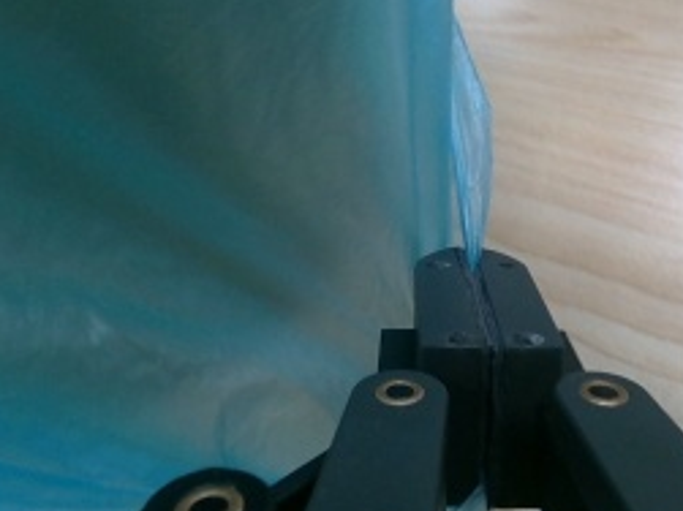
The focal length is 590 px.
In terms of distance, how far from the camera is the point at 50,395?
0.476ft

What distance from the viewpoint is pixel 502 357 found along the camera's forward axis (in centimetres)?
7.6

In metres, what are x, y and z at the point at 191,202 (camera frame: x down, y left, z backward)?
(-0.015, 0.042, -0.177)

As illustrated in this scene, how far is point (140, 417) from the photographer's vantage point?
0.14 meters

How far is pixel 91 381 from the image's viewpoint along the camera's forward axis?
14.7 cm

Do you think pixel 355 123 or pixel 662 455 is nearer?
pixel 662 455

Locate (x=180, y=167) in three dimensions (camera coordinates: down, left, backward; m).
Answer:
(-0.026, 0.046, -0.181)

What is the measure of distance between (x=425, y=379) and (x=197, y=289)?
0.11 metres

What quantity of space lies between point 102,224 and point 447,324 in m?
0.12

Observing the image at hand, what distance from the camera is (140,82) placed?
18.8 centimetres

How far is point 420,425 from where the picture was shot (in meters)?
0.07

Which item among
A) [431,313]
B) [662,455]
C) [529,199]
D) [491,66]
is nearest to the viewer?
[662,455]

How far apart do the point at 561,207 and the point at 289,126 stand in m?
0.08

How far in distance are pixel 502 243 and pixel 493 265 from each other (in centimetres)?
5.1

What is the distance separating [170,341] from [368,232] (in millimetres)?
59

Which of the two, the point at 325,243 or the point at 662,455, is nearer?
the point at 662,455

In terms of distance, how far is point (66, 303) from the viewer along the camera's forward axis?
0.16 metres

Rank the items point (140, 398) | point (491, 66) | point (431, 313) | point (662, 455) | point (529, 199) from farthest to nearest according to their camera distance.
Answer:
point (491, 66) > point (529, 199) > point (140, 398) > point (431, 313) > point (662, 455)

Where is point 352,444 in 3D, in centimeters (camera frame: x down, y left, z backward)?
(2.0, -0.1, -6.3)

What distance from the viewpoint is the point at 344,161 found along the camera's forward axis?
0.576 ft

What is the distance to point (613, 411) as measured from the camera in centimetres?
6.4

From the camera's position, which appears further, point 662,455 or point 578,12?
point 578,12

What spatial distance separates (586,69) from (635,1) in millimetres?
53
